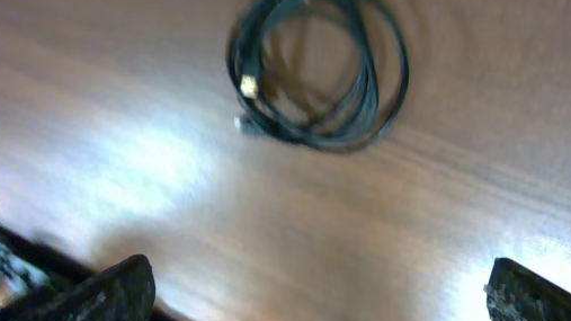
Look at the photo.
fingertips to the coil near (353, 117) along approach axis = 23.3 cm
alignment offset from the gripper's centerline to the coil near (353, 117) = Right by 2.5 cm; down by 3.7 cm
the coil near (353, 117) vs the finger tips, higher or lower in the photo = Higher
